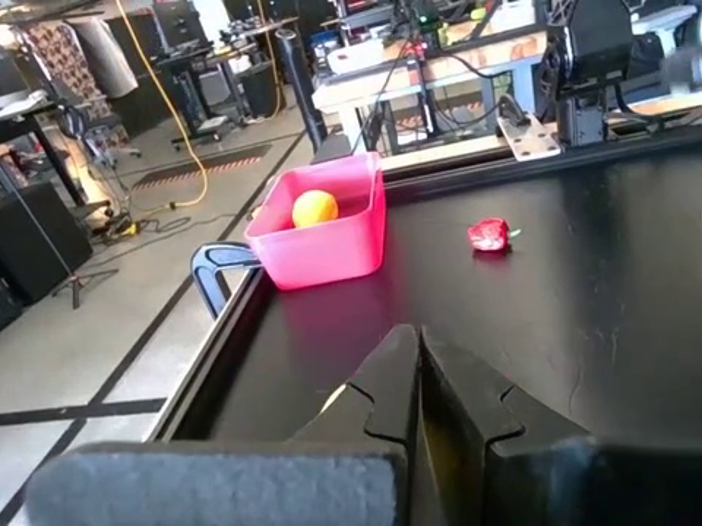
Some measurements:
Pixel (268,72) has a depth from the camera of 527cm.
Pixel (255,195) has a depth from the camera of 353cm.
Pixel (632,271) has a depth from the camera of 36cm.
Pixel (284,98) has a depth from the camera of 554cm.
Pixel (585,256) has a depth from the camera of 39cm.
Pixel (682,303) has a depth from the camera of 31cm.
